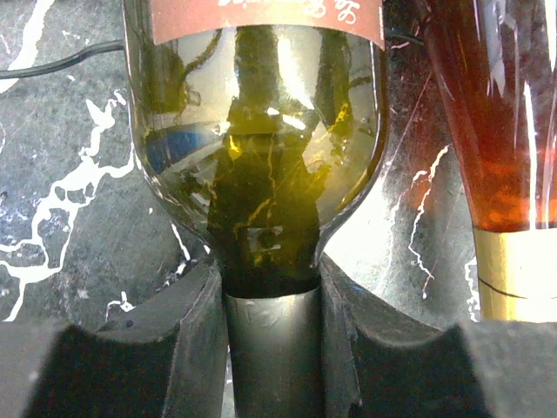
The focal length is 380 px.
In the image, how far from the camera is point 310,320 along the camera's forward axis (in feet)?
0.353

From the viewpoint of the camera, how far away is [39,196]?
6.09 inches

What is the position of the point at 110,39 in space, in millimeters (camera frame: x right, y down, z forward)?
(-70, -70, 155)

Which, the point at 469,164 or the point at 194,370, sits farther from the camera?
the point at 469,164

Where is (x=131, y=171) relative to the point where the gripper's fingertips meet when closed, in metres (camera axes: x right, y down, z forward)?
(-0.060, -0.035, 0.010)

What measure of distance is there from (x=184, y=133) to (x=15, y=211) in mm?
107

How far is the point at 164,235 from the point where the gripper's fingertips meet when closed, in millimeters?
49

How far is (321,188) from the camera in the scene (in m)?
0.100

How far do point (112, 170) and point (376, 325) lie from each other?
0.128m

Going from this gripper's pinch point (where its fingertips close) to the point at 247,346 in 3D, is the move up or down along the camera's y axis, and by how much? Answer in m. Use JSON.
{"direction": "down", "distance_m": 0.020}

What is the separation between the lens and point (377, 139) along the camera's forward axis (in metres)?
0.108

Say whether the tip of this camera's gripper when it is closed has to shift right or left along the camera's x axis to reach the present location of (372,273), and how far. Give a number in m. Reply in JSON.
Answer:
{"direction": "right", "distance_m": 0.048}

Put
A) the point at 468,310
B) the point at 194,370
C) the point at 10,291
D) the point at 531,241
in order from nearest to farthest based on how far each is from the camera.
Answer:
1. the point at 194,370
2. the point at 531,241
3. the point at 10,291
4. the point at 468,310

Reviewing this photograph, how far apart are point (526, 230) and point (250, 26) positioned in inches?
4.40

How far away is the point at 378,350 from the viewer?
0.168ft

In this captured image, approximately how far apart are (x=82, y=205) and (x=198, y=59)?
9.9 cm

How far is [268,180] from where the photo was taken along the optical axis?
0.094 metres

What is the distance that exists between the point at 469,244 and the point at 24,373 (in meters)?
0.193

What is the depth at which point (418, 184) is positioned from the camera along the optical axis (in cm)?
17.9

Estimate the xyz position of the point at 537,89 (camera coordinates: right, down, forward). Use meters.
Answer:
(0.084, -0.039, 0.120)

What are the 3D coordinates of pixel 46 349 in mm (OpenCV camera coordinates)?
(-21, 13, 33)

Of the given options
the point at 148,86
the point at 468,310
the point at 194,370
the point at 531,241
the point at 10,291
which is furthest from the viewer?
the point at 468,310

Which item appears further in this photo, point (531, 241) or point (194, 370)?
point (531, 241)

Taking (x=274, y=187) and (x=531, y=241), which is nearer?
(x=274, y=187)

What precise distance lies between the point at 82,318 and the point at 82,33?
11.9 centimetres

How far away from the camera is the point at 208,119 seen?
9.1 centimetres

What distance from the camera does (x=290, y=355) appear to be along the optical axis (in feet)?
0.345
